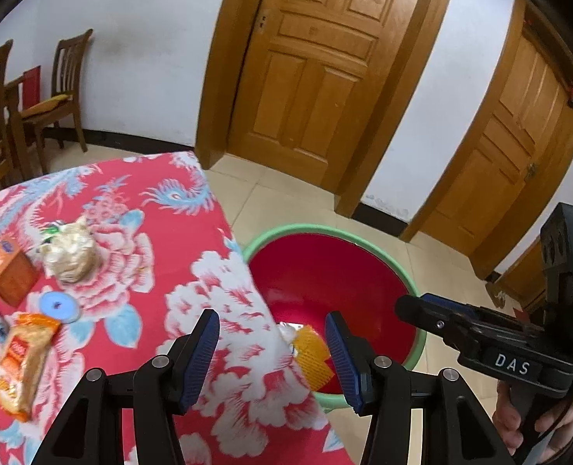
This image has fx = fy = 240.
Who's closer to the camera, pixel (126,236) or pixel (280,374)?
Answer:
pixel (280,374)
Who's closer to the camera, pixel (250,106) or pixel (167,210)?
Answer:
pixel (167,210)
How far apart are pixel (283,134) and pixel (167,210) in real space, point to point? A rough figure will do.
Answer:
about 4 feet
If I'm looking through this camera, how far away is pixel (283,134)? A rough figure will do.
Answer:
about 5 feet
From this vantage point, how far off is pixel (376,227)? A rough figure will do.
Answer:
about 5 feet
